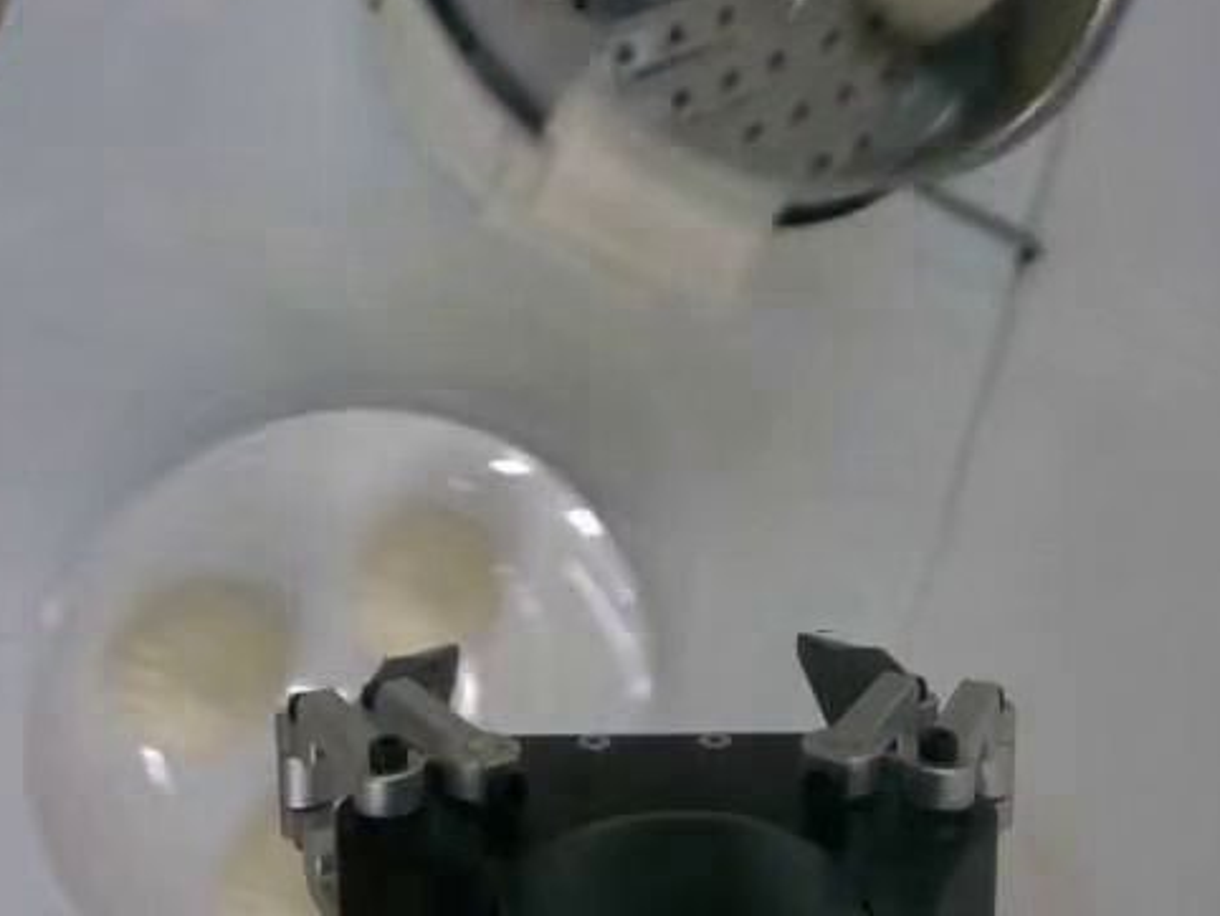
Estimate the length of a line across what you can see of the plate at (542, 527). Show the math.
Real size ≈ 29.3 cm
Opposite edges: (28, 766), (589, 508)
Size in the image = sqrt((589 - 28)^2 + (766 - 508)^2) = 617 px
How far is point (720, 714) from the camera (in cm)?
51.4
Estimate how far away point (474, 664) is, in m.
0.456
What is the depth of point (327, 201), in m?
0.424
